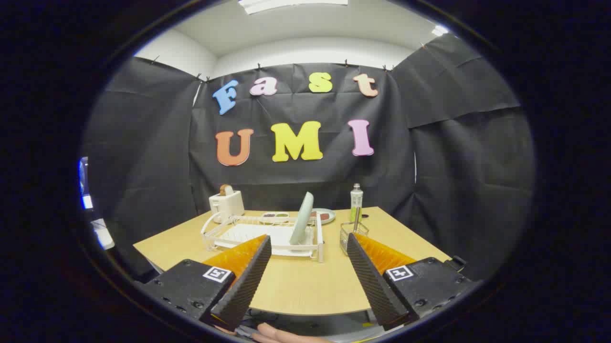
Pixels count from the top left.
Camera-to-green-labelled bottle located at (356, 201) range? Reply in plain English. The range from the camera to the green-labelled bottle located at (356, 201) is 697 mm.
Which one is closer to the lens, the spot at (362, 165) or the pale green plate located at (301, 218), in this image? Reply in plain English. Depth-wise, of the spot at (362, 165) and the pale green plate located at (301, 218), the nearer is the pale green plate located at (301, 218).
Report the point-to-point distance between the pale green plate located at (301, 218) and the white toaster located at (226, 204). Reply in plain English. In the real scene, the pale green plate located at (301, 218) and the white toaster located at (226, 204) are separated by 444 mm, point to point.
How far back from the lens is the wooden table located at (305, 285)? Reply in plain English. The wooden table located at (305, 285) sits 264 mm from the camera.
